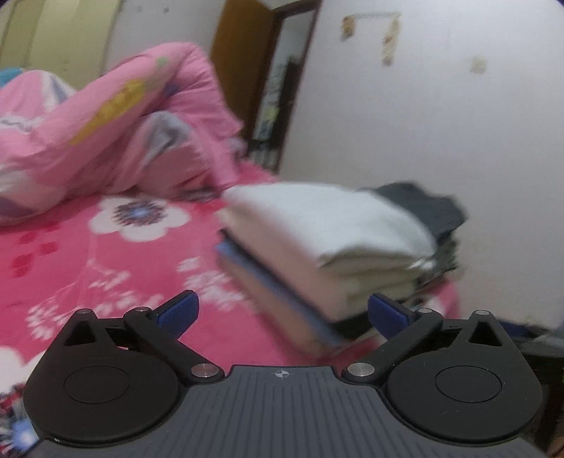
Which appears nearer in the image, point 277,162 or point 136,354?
point 136,354

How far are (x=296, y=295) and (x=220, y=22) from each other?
8.269ft

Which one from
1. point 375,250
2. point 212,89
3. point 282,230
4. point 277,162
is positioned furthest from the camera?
point 277,162

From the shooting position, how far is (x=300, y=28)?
2061 mm

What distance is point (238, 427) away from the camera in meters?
0.04

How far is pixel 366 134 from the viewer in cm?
149.0

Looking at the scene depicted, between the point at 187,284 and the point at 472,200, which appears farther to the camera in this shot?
the point at 472,200

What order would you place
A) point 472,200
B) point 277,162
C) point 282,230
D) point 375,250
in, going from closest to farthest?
point 375,250, point 282,230, point 472,200, point 277,162

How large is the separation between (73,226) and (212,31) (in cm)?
247.7

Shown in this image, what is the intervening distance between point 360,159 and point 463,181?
0.67 meters

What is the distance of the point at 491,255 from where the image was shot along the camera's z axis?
0.96 metres

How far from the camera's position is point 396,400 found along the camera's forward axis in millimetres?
47

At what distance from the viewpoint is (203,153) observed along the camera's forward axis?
59.6 centimetres

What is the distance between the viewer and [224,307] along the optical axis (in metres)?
0.34

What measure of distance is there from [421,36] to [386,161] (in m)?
0.82

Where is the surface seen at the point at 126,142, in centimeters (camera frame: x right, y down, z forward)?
(-38.7, -21.7, 53.9)

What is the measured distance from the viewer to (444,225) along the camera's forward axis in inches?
16.47

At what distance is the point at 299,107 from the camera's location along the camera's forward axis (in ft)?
6.47

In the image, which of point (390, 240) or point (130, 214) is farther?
point (130, 214)

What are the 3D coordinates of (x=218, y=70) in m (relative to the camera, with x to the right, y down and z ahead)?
(-0.585, -1.448, 2.019)

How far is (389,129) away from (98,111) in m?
1.42

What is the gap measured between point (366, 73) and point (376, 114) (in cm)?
30.7

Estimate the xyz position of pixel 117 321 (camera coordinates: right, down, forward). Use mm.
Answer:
(-63, 35, 82)
